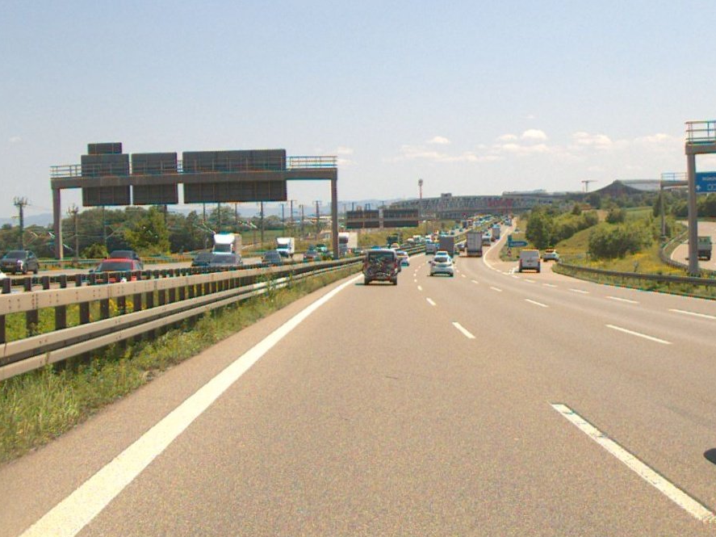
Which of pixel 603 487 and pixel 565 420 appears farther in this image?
pixel 565 420

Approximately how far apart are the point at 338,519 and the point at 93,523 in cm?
145

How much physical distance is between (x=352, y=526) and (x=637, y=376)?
431 inches

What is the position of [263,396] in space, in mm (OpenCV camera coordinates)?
(-1069, 1383, 14786)

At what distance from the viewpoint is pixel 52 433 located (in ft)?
37.7

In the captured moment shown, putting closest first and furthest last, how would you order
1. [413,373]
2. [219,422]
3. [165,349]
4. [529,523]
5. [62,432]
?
[529,523]
[62,432]
[219,422]
[413,373]
[165,349]

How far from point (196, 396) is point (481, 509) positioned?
6.90 meters

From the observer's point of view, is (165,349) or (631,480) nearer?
(631,480)

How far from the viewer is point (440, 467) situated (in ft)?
32.4

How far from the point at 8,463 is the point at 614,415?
6306 millimetres

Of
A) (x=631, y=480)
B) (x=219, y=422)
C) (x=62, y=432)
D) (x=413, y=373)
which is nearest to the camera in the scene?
(x=631, y=480)

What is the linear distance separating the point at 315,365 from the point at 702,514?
11.4 m

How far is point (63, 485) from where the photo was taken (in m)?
8.96

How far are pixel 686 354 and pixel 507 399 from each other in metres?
8.33

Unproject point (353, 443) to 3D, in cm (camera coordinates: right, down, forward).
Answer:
(-4, 143, 1114)

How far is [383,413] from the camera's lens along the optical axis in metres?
13.5

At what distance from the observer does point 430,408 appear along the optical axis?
45.8 feet

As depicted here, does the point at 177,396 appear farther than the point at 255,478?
Yes

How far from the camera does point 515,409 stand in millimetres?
13945

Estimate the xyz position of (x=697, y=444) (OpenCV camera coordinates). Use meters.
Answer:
(2.96, 1.46, 11.30)

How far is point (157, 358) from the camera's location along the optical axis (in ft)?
63.2

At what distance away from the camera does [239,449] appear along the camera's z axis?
1073 centimetres

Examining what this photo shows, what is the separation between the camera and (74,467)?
9724mm
